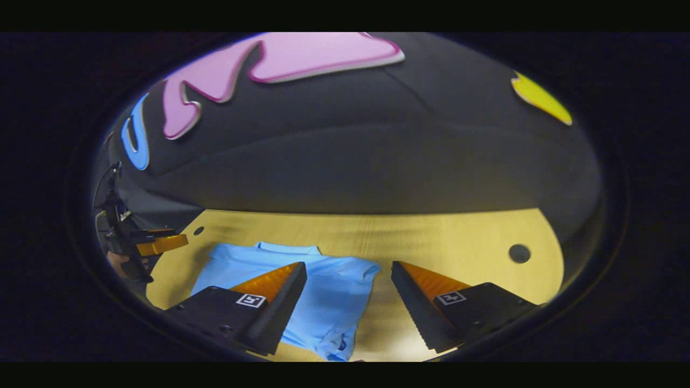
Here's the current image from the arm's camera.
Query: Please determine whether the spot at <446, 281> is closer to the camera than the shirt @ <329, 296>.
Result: yes
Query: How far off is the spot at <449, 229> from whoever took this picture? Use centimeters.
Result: 28.3 cm
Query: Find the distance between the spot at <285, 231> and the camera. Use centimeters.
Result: 36.0 cm
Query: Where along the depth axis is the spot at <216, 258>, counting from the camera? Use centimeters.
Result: 28.8 cm
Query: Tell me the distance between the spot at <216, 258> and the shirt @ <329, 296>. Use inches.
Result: 12.4 in
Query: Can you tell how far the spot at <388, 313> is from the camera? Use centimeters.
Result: 18.1 cm
